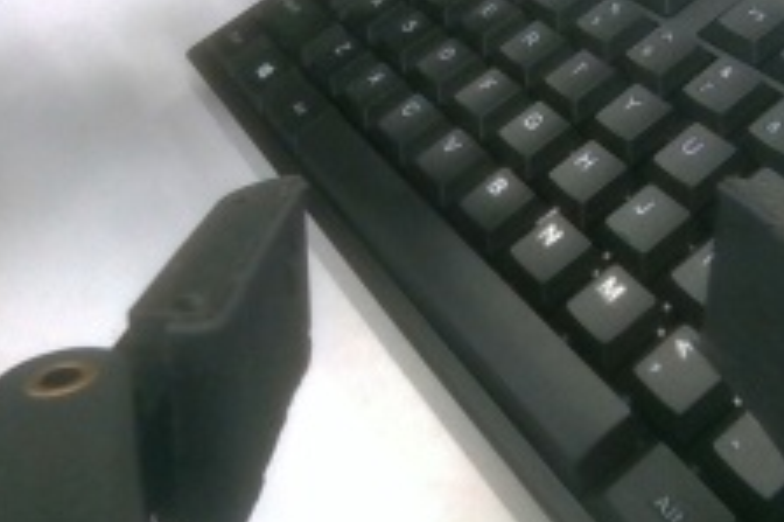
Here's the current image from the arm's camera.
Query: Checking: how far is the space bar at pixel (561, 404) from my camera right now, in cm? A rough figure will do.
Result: 14cm
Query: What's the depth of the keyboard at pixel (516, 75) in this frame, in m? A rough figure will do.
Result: 0.20m
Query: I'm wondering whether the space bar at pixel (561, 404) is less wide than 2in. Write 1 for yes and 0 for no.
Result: 1
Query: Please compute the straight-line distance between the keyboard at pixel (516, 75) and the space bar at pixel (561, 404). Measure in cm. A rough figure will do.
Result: 9cm
